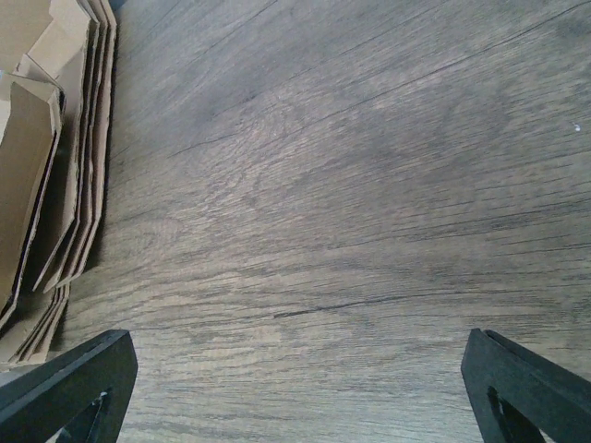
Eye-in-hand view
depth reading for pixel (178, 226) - 27.7 cm.
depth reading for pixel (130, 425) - 25.7 cm.
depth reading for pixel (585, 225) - 13.4 cm.
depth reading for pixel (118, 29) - 43.5 cm.
